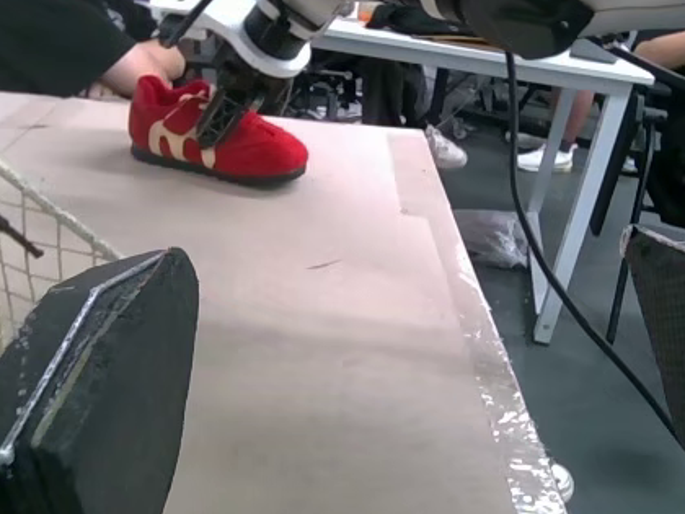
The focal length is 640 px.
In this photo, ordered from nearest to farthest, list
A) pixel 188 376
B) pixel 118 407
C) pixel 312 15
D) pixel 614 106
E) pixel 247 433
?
pixel 118 407 < pixel 188 376 < pixel 247 433 < pixel 312 15 < pixel 614 106

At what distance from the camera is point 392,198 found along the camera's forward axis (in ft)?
1.72

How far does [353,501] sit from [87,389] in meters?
0.22

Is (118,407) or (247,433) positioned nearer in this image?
(118,407)

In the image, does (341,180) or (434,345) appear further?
(341,180)

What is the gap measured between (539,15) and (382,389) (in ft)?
0.65

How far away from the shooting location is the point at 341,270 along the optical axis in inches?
16.63

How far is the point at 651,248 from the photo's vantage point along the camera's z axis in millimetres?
88

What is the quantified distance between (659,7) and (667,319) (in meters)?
0.25

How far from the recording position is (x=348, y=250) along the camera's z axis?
1.455 ft

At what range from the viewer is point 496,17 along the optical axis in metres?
0.32

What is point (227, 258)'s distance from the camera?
0.42m

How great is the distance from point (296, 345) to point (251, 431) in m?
0.07

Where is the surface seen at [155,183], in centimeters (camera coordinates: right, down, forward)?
(-14.4, -5.7, 49.7)

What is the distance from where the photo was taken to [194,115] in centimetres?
50.6

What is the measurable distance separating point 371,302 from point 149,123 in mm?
247

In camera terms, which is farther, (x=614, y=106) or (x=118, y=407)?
(x=614, y=106)

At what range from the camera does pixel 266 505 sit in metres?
0.26

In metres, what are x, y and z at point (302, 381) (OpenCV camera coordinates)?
(-0.020, 0.061, 0.326)

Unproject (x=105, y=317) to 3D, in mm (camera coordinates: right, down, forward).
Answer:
(-26, 6, 71)

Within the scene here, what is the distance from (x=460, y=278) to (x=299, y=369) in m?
0.15

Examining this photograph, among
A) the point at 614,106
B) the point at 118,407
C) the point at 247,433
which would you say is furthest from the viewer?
the point at 614,106

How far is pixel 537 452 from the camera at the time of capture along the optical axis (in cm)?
30.1
